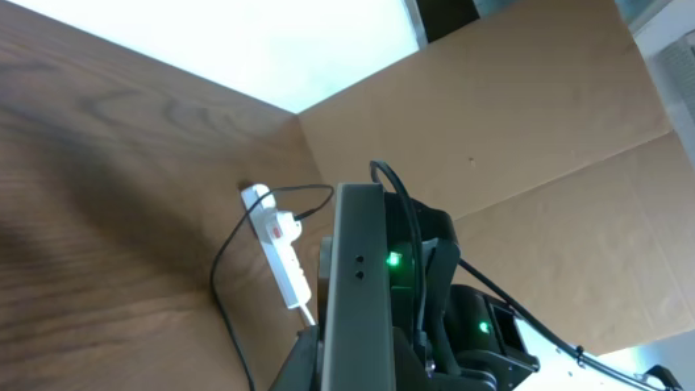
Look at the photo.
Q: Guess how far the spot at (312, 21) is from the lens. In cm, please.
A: around 70.8 cm
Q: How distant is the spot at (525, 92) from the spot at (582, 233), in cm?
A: around 33.1 cm
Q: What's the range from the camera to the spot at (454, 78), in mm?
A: around 967 mm
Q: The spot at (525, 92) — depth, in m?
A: around 0.917 m
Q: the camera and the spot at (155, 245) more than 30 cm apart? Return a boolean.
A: true
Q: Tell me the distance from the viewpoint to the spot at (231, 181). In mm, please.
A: around 693 mm
